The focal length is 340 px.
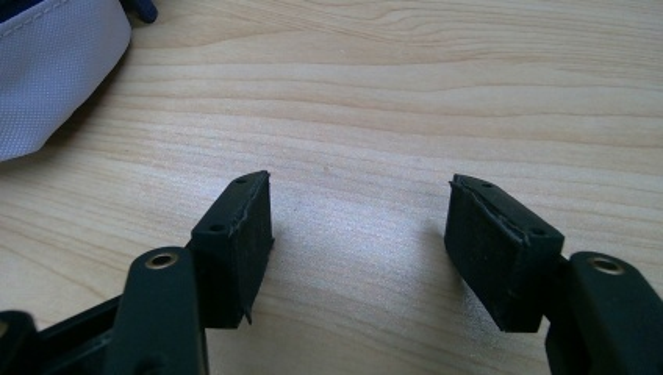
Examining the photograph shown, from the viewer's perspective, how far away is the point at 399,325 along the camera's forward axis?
9.5 cm

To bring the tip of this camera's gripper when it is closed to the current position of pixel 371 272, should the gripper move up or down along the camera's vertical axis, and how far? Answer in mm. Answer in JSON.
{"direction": "down", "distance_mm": 19}

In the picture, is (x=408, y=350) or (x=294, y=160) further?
(x=294, y=160)

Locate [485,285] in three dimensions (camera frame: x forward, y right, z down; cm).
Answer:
(7.5, 3.4, 2.2)

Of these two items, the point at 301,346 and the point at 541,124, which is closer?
the point at 301,346

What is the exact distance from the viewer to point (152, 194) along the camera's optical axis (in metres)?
0.114

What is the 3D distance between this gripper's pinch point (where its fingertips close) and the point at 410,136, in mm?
36

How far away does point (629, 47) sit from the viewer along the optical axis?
0.504ft

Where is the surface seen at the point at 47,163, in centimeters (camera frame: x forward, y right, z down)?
(12.0, -10.1, -0.8)

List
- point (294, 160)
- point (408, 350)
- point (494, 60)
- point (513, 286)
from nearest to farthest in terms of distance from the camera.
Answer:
1. point (513, 286)
2. point (408, 350)
3. point (294, 160)
4. point (494, 60)

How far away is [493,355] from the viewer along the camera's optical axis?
9.1 cm

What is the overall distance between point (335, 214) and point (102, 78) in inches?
4.00

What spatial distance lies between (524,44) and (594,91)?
0.117 ft

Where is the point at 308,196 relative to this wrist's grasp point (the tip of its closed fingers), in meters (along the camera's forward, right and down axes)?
(0.002, -0.016, -0.004)

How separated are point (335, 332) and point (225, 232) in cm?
4.8

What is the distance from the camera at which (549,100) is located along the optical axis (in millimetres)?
137

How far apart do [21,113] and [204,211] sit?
6.0cm

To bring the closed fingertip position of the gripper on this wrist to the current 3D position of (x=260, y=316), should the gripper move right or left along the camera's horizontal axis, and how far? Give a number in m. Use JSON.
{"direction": "left", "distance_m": 0.029}

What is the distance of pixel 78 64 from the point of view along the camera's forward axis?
0.114m

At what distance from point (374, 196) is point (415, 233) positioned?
18mm

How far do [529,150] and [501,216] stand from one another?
69 millimetres

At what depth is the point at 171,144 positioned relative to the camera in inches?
4.89

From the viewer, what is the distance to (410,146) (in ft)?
0.410

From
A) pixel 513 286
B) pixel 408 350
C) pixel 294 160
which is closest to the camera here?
pixel 513 286

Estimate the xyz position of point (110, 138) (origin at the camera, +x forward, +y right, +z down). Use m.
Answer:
(0.126, -0.082, -0.018)

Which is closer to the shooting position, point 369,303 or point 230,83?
point 369,303

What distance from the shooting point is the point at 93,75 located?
0.120 m
